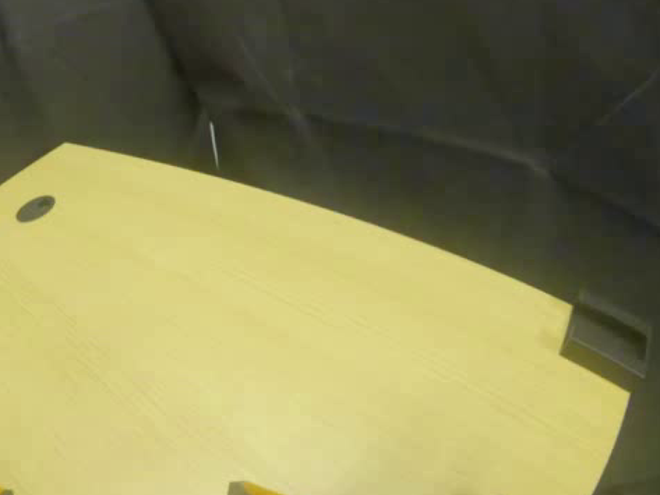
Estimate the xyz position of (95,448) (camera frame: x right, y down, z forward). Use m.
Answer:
(-0.144, 0.153, 0.236)

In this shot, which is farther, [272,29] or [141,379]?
[272,29]

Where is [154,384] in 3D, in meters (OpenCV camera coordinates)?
(-0.119, 0.110, 0.282)

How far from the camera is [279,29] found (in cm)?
56.1

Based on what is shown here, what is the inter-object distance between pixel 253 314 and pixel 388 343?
106mm

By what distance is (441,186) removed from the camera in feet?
1.918

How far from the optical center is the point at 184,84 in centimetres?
78.6

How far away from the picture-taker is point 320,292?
0.351 meters

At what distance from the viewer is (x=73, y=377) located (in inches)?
11.09

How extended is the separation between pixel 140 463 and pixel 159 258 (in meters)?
0.220

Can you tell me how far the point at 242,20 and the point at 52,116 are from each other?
362 millimetres

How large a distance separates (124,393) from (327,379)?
0.144 m

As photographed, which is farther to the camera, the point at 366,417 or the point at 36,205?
the point at 36,205

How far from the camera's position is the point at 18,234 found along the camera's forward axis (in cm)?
44.3

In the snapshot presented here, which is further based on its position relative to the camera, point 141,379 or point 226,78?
point 226,78

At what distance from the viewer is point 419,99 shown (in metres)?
0.526

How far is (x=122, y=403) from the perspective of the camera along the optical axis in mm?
267

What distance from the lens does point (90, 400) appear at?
266mm

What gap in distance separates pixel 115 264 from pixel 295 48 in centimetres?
41.6

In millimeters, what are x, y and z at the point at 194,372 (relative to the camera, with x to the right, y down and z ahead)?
(-91, 100, 291)

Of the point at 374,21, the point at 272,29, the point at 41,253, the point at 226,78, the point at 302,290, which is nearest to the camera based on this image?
the point at 302,290

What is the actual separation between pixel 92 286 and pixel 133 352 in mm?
105

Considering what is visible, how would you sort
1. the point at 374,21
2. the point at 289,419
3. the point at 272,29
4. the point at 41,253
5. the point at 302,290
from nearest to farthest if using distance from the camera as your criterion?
1. the point at 289,419
2. the point at 302,290
3. the point at 41,253
4. the point at 374,21
5. the point at 272,29
